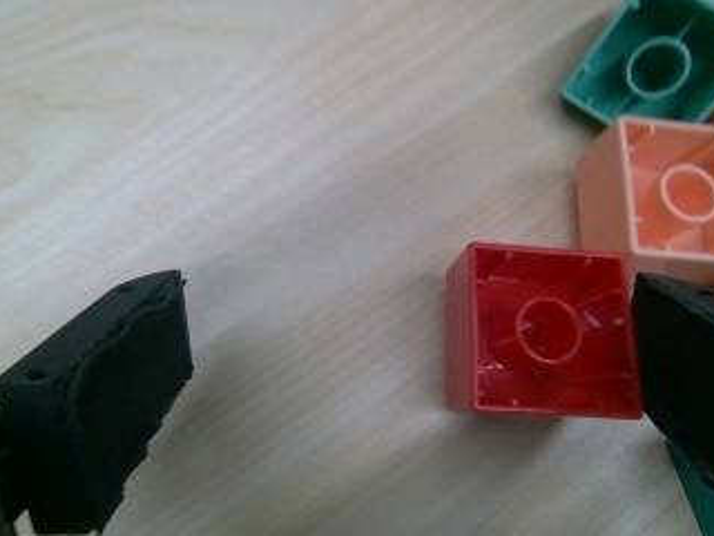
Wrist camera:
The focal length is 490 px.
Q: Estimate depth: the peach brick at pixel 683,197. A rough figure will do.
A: Roughly 4 inches from the viewpoint.
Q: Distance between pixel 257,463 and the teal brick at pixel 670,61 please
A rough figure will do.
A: Somewhere around 5 inches.
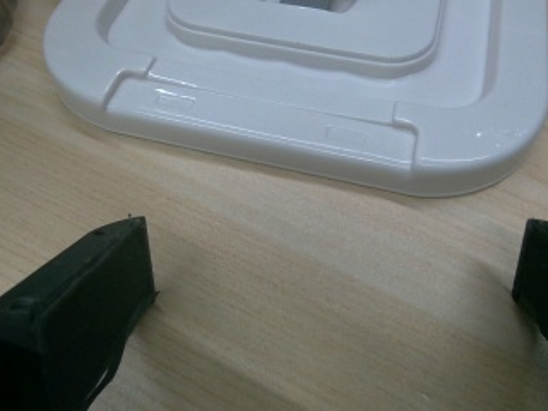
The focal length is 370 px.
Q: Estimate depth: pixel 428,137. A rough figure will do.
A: Roughly 4 inches from the viewpoint.
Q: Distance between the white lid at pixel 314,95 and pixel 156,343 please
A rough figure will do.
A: Somewhere around 3 inches.
